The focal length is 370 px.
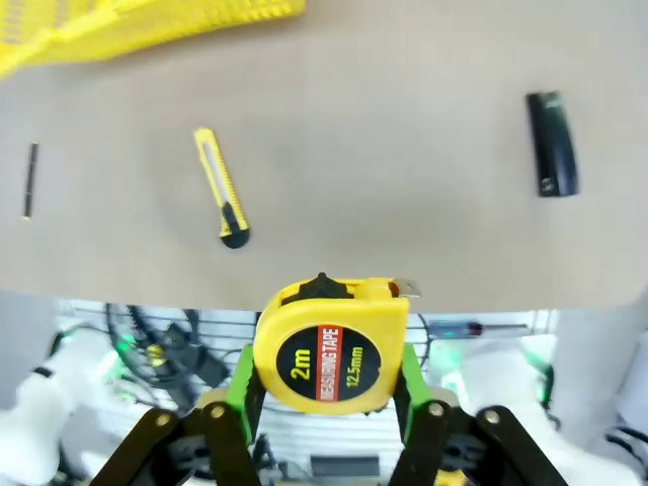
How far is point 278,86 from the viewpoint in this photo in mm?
375

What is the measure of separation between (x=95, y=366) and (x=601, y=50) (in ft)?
3.25

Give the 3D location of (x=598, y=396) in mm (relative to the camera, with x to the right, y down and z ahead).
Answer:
(1356, 712, 1355)

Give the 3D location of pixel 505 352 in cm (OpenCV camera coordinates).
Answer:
(31.0, 17.2, 56.0)

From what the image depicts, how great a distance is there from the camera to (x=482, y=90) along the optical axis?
348 mm

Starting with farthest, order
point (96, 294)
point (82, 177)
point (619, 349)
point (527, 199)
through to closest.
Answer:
point (619, 349) → point (96, 294) → point (82, 177) → point (527, 199)

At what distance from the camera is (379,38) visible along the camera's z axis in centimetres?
34.6

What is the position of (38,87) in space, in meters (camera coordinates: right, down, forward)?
(-0.439, -0.253, 0.403)

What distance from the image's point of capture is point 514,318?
22.92 inches

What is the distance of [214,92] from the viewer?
384 mm

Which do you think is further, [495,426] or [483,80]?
[483,80]

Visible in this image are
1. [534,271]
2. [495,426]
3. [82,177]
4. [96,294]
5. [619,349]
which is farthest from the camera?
[619,349]

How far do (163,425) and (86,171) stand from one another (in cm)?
47.7

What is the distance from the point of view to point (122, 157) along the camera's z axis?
1.385ft

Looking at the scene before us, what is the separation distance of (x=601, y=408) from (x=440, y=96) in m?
1.91

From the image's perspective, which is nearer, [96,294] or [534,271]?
[534,271]

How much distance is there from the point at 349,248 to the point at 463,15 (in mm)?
298

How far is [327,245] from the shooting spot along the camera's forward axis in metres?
0.42

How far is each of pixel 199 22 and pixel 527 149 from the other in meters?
0.38

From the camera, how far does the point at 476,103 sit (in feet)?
1.16

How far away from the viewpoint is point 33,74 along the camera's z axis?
39.7 cm

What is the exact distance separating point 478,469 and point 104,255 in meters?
0.53

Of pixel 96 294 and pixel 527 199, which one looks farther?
pixel 96 294
